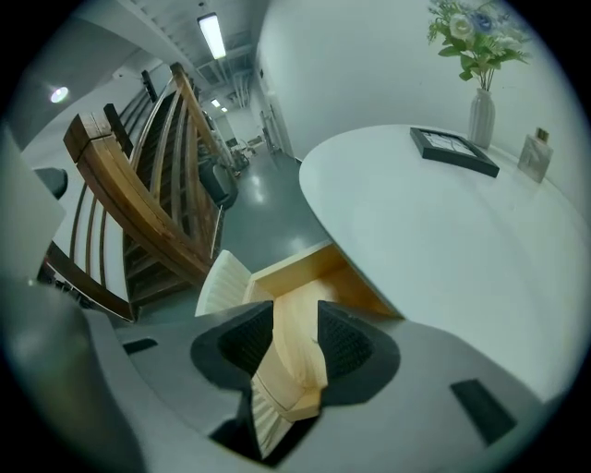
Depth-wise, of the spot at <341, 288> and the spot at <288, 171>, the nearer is the spot at <341, 288>.
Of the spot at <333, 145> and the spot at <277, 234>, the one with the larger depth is the spot at <277, 234>.
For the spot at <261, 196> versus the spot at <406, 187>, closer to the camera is the spot at <406, 187>.
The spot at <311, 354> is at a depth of 0.21 metres.
